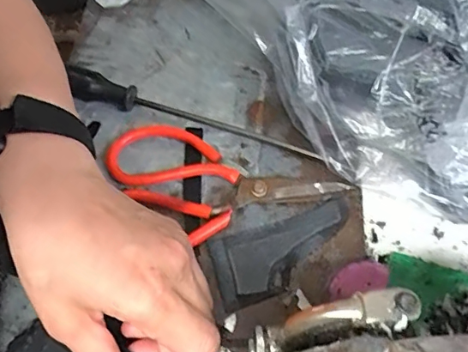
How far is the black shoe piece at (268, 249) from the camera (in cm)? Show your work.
Opposite edges: (212, 265), (346, 219)
True size ~ 10.3 cm
Size in pixels = sqrt((346 - 212)**2 + (265 - 219)**2) = 142 px
Focal length ~ 500 px
Distance from the camera = focal length * true size / size in pixels = 500 * 10.3 / 142 = 36.3 cm
